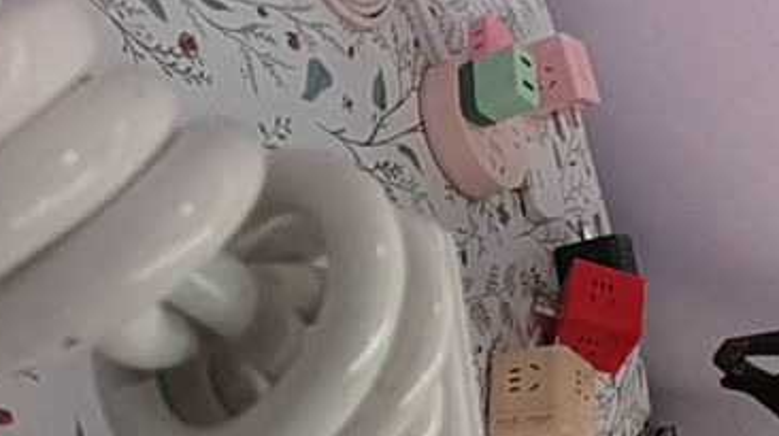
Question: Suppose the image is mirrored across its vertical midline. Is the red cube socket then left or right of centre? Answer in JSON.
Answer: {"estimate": "left"}

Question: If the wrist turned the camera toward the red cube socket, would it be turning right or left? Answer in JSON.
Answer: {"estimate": "right"}

